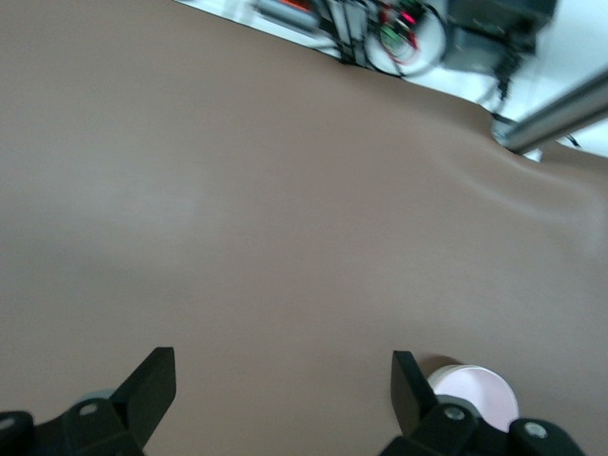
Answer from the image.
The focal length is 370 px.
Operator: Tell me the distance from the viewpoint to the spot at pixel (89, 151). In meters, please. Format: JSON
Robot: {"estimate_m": 0.517}
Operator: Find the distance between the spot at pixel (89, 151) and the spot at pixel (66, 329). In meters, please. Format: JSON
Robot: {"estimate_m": 0.248}
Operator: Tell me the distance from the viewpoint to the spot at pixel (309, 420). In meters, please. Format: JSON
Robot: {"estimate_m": 0.503}
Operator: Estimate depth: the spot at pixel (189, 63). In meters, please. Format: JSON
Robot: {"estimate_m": 0.536}
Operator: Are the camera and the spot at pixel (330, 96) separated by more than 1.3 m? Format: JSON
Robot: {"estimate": false}
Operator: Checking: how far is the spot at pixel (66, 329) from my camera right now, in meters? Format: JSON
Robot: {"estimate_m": 0.495}
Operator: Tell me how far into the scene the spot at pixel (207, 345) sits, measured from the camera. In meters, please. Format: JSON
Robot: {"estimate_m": 0.504}
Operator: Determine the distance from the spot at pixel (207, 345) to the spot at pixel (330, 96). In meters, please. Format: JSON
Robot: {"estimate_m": 0.397}
